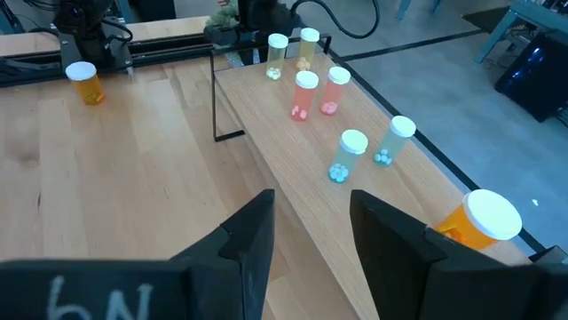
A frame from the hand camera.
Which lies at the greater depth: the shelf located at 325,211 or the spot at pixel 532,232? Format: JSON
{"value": "spot at pixel 532,232"}
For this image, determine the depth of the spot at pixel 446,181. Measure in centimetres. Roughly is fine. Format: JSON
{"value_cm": 35}
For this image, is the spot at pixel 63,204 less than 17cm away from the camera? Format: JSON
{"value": false}
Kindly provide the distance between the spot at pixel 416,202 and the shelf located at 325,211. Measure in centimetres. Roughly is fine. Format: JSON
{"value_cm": 11}
